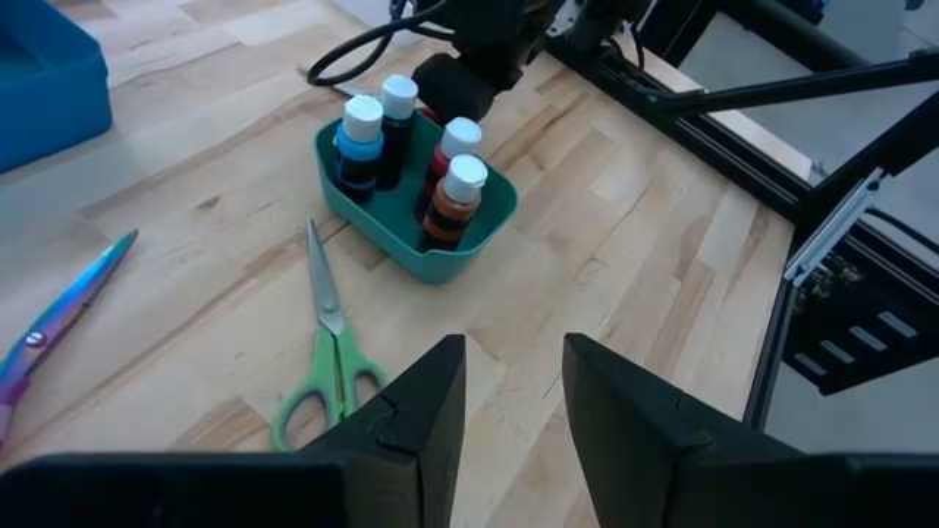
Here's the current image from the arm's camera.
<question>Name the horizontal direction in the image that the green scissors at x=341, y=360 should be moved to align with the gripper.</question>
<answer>right</answer>
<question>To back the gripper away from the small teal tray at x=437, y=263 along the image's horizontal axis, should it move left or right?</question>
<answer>right</answer>
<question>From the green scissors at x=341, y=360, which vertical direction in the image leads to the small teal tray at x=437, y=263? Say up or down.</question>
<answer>up</answer>
